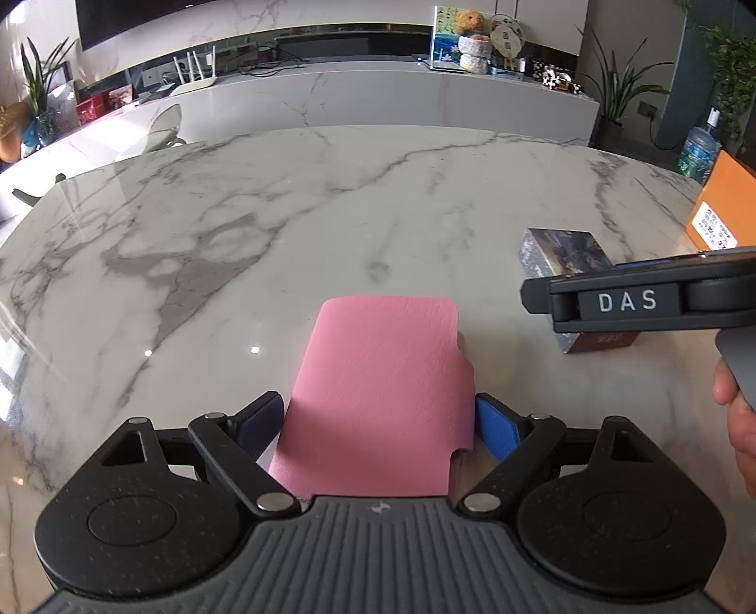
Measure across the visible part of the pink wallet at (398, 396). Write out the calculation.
Actual size ≈ 7.5 cm
Opposite edges: (291, 396), (473, 396)
Apparent size = 473 − 291 = 182 px
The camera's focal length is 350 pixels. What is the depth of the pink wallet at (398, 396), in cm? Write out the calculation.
Distance = focal length × actual size ÷ apparent size = 350 × 7.5 ÷ 182 = 14.4 cm
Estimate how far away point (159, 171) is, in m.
0.338
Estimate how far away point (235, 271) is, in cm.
22.3
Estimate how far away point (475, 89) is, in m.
1.189
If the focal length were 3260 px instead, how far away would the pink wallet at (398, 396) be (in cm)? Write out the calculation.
Distance = focal length × actual size ÷ apparent size = 3260 × 7.5 ÷ 182 = 134.3 cm
